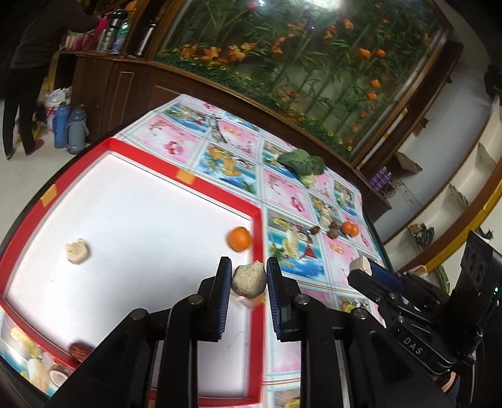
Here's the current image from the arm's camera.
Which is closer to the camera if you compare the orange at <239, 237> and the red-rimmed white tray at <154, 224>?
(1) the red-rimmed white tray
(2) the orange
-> 1
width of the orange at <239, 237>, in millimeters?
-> 29 millimeters
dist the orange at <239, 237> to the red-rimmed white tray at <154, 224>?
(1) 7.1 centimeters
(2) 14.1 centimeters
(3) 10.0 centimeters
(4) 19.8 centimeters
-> 3
